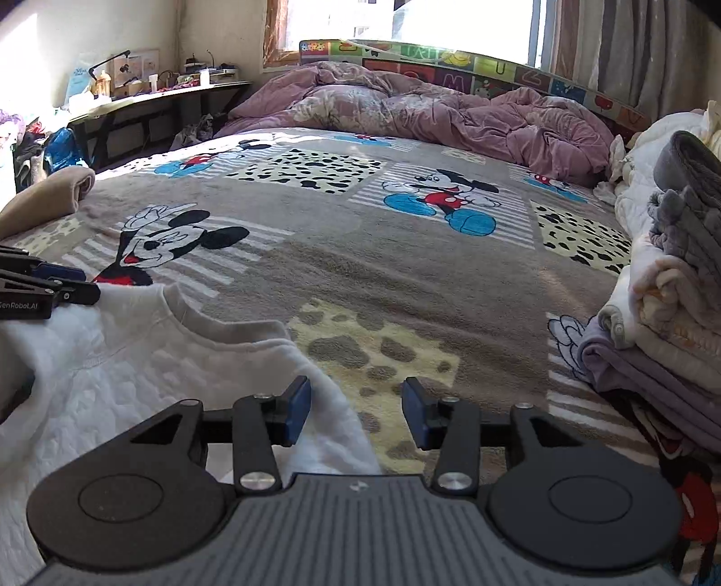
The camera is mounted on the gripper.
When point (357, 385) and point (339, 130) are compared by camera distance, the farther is point (339, 130).
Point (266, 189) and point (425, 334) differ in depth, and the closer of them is point (425, 334).
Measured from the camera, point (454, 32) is 1.109 meters away.
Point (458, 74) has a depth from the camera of 1.158 meters.
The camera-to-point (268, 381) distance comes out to 0.163 meters.
